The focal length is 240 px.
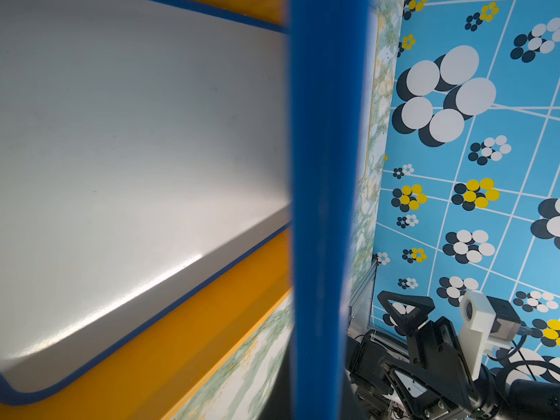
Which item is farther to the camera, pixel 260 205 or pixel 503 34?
pixel 503 34

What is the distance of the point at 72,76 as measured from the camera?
0.133 meters

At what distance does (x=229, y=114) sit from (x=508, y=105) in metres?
0.616

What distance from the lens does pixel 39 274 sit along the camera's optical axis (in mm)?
145

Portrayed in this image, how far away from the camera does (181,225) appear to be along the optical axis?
0.202 metres

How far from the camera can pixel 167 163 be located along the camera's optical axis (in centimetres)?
18.0

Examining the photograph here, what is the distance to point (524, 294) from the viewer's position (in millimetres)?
549

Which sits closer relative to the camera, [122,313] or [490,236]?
[122,313]

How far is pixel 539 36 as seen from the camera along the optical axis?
1.290 feet

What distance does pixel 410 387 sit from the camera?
267 millimetres

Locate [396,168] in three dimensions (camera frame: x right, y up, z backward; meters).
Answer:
(0.348, 0.115, -0.660)

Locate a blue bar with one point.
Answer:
(323, 181)

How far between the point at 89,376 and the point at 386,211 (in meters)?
0.725

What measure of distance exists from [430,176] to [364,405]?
1.757 feet

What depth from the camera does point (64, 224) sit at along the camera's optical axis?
0.146 metres

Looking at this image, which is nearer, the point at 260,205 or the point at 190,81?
the point at 190,81

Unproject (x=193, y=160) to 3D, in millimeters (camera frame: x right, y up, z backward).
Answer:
(-68, 38, -195)

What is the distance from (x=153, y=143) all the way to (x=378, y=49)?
462mm
